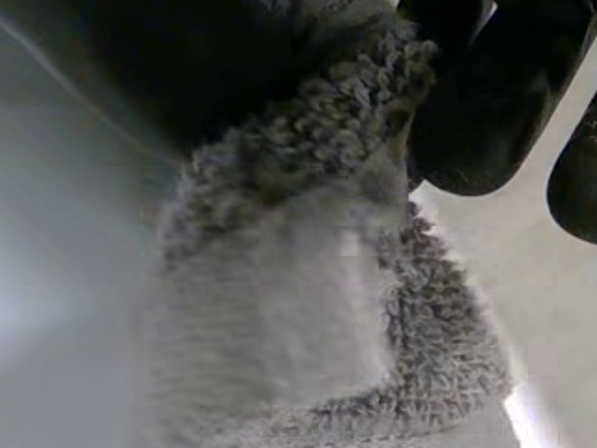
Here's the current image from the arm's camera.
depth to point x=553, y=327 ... 61.3 cm
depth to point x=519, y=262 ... 62.4 cm
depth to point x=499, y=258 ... 63.3 cm
